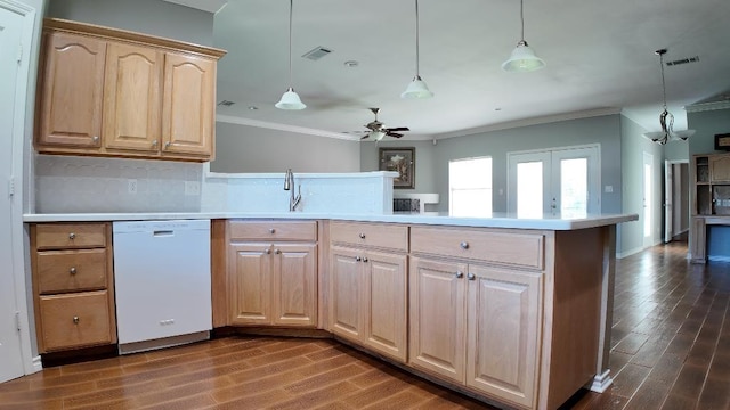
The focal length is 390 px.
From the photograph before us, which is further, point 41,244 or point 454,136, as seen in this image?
point 454,136

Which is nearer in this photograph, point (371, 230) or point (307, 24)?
point (371, 230)

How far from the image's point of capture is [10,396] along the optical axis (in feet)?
6.34

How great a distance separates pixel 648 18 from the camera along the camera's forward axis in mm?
3314

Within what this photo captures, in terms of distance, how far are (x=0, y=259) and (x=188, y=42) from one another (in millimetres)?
1825

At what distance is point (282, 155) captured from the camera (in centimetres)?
815

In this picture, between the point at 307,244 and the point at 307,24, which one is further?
the point at 307,24

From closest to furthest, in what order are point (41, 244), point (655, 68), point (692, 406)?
point (692, 406)
point (41, 244)
point (655, 68)

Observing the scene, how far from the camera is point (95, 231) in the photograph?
238 cm

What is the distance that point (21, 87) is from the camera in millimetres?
2172

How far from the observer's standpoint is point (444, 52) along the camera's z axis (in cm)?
411

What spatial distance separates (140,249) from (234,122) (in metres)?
5.39

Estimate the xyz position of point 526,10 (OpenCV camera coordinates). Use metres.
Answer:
(1.31, -1.58, 3.18)

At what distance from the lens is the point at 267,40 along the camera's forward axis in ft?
12.5

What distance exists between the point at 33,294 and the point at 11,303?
0.10 metres

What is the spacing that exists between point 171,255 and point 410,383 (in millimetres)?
1706

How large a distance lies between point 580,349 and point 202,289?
2294 millimetres

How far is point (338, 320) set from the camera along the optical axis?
2.59 metres

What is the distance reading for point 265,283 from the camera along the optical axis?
9.00ft

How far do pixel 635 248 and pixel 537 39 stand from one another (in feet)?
18.5

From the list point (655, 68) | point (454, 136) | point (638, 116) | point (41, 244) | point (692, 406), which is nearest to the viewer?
point (692, 406)

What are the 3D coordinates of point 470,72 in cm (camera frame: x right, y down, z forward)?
(128, -162, 475)

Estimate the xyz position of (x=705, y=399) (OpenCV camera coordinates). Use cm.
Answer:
(167, 96, 192)
